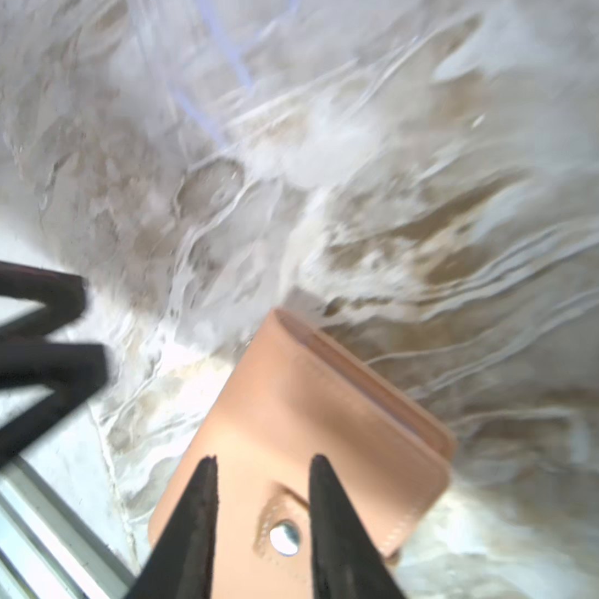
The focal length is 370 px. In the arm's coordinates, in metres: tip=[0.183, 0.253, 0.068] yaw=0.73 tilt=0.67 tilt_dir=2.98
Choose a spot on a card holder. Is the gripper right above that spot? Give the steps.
Card holder: at (301, 403)
Spot straight below the gripper: (304, 431)
Offset right in the picture: about -0.001 m
Offset up in the picture: about 0.009 m
Picture right, in the arm's axes = (cos(yaw), sin(yaw)) = (cos(0.73), sin(0.73)) = (0.745, 0.667)
Picture up, in the arm's axes = (-sin(yaw), cos(yaw)) = (-0.667, 0.745)
Move = offset right * picture right + offset up * picture up = -0.001 * (0.745, 0.667) + 0.009 * (-0.667, 0.745) = (-0.007, 0.006) m
New position = tip + move = (0.183, 0.253) + (-0.007, 0.006) = (0.176, 0.259) m
Distance to move = sqrt((-0.007)^2 + 0.006^2) = 0.009 m
Lined up (within 0.02 m)? 0.009 < 0.02, so yes
